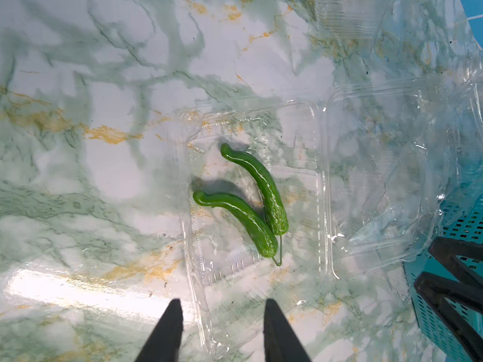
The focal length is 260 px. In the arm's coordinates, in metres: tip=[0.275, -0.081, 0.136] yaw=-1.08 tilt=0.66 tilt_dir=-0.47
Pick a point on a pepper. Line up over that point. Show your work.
Pepper: pixel (230, 202)
Where the gripper would land: (131, 222)
Gap right in the picture ≈ 0.082 m
Gap up in the picture ≈ 0.007 m
Picture right, in the arm's axes = (cos(yaw), sin(yaw)) = (cos(-1.08), sin(-1.08)) = (0.471, -0.882)
Picture up, in the arm's axes = (-sin(yaw), cos(yaw)) = (0.882, 0.471)
Move = gap right × picture right + gap up × picture up = 0.082 × (0.471, -0.882) + 0.007 × (0.882, 0.471) = (0.045, -0.069) m
Goal = tip + move = (0.275, -0.081) + (0.045, -0.069) = (0.320, -0.150) m
Length of the move = √(0.045² + (-0.069)²) = 0.082 m
Lined up before the move (within 0.02 m)? 0.082 ≥ 0.02, so no
